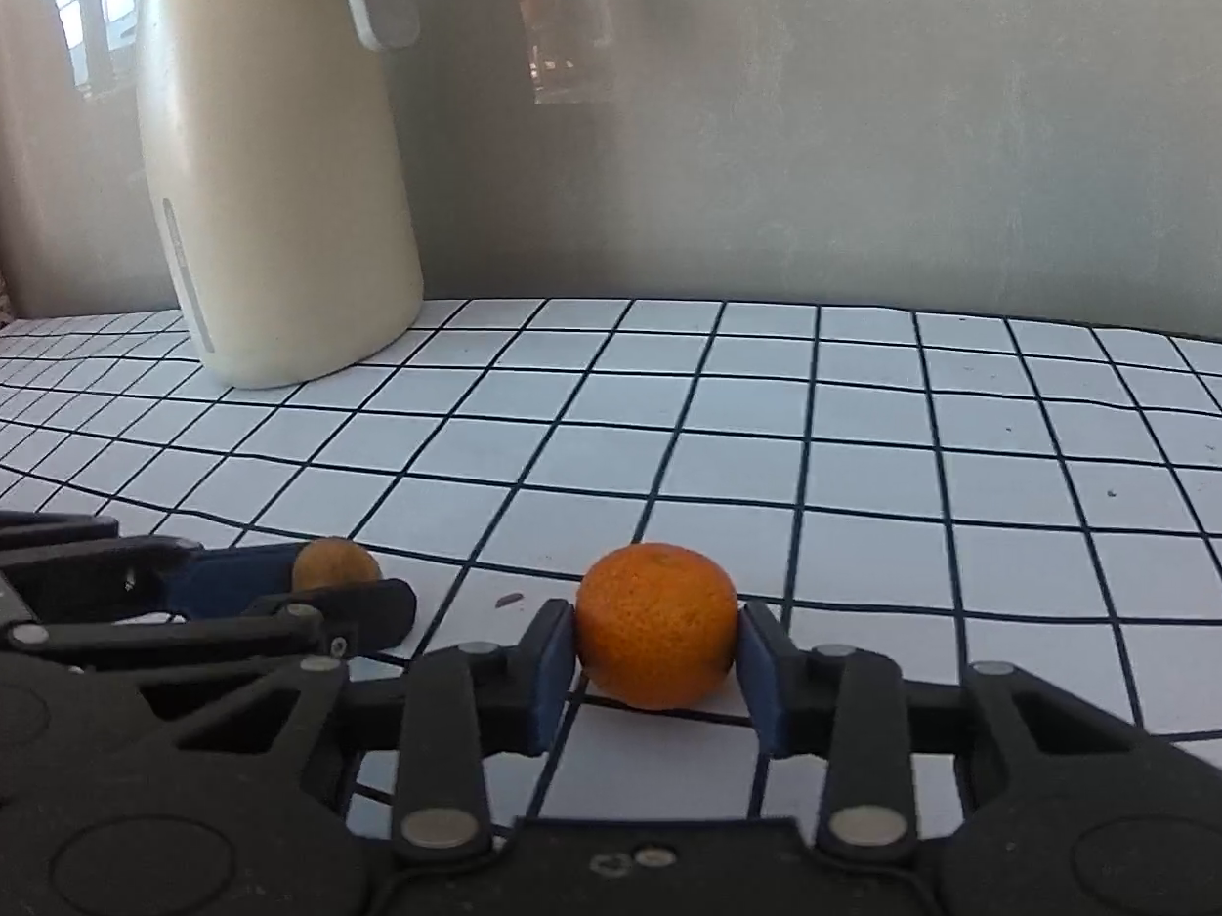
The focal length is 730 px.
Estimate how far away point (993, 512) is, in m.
0.213
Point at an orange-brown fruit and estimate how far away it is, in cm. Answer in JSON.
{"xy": [329, 562], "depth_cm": 17.2}
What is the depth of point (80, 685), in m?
0.083
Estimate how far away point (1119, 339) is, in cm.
30.4
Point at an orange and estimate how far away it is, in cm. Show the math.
Position in the image: (654, 605)
Edge pixels: (656, 543), (656, 709)
Span in the image = 709 - 543 = 166 px
Physical span ≈ 3.3 cm
Depth = focal length × physical span / span in the image = 730 × 3.3 / 166 = 14.5 cm
